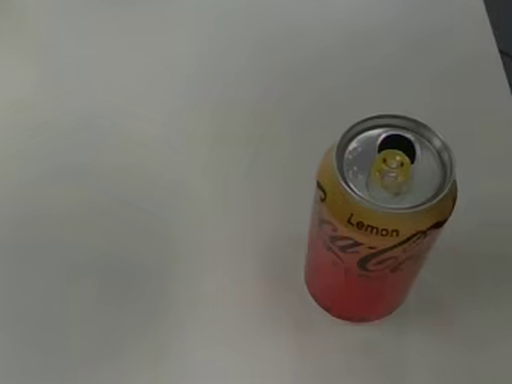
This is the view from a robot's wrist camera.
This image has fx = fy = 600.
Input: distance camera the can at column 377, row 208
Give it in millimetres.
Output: 262mm
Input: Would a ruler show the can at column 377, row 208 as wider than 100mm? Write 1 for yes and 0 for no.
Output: 0
